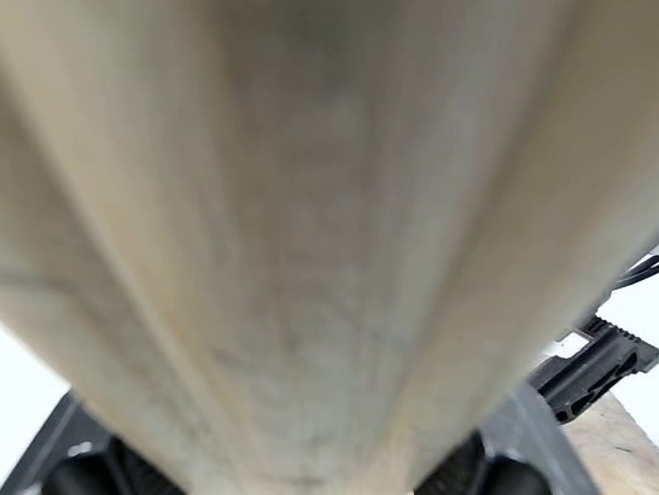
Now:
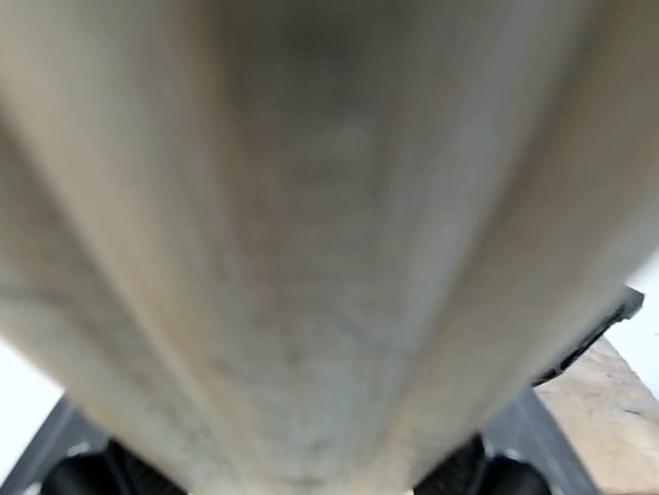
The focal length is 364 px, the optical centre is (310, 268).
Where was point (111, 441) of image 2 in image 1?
on the gripper
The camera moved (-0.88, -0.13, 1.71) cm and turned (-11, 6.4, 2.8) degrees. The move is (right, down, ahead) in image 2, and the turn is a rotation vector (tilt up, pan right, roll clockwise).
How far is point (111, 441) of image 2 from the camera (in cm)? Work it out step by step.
In image 1: it moves with the camera, so can't triangulate
Estimated depth: about 5.2 cm
